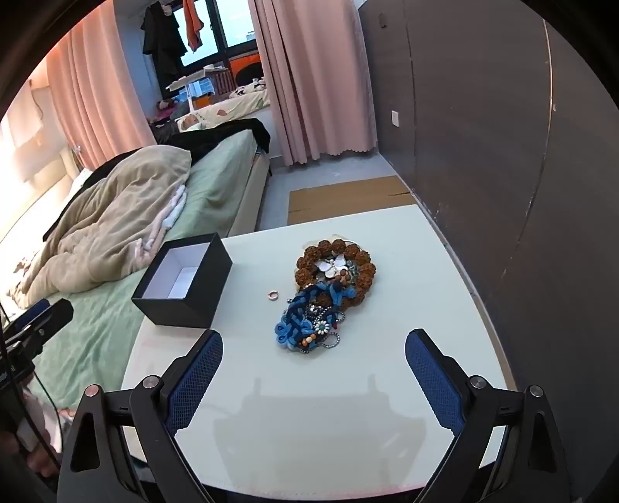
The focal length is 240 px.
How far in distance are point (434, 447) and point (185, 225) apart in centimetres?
58.1

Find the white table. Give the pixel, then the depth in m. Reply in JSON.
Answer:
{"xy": [348, 425], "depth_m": 0.165}

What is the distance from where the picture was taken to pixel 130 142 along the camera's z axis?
4.262 feet

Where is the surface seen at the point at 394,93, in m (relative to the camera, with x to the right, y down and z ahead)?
(0.436, -0.921, 0.975)

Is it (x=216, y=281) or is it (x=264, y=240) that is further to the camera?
(x=264, y=240)

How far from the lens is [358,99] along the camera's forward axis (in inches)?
48.75

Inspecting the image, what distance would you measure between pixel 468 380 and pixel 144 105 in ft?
8.96

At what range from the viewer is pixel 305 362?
0.704 feet

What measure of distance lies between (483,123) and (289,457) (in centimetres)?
79.8

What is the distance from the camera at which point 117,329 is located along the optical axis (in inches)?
11.24

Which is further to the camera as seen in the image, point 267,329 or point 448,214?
point 448,214

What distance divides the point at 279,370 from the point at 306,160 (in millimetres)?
1579

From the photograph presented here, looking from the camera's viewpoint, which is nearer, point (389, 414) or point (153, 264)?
point (389, 414)

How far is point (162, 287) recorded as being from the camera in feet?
0.97

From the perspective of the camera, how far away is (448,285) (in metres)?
0.23

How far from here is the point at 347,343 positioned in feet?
0.72

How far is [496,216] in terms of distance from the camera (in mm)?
518

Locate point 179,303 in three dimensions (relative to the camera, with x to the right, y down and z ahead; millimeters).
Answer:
(-145, 41, 228)
